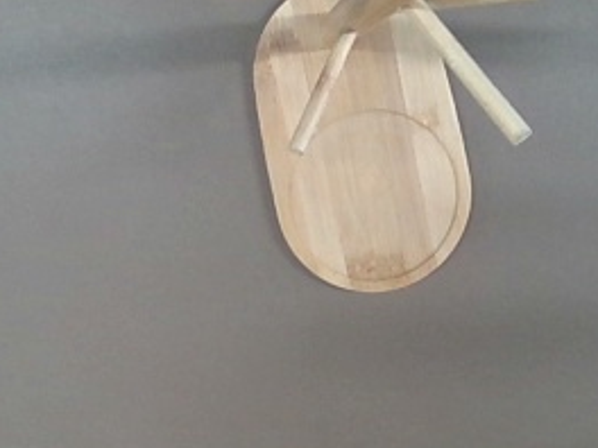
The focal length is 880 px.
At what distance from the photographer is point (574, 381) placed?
0.66 meters

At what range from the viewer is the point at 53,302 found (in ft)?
2.04

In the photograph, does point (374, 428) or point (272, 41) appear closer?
point (272, 41)

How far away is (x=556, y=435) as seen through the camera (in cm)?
66.2

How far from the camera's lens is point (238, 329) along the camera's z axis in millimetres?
635

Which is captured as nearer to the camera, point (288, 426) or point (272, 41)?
point (272, 41)

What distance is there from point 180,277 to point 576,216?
0.29 meters

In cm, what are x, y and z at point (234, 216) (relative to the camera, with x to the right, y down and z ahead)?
(-4.7, -0.5, 62.6)

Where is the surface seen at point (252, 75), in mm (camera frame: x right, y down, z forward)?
(-33, -103, 616)

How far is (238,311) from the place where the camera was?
0.63m

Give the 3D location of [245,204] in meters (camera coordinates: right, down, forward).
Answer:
(-0.039, -0.013, 0.625)

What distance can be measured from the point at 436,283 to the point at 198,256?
0.17m

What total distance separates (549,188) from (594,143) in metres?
0.04

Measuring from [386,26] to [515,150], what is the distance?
128mm

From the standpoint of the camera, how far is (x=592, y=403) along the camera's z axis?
661 mm

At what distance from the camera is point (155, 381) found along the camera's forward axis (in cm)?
63.5

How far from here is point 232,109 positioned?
2.025 feet

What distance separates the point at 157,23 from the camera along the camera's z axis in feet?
1.99

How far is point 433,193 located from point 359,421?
0.18 metres

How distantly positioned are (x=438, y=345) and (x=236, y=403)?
154mm
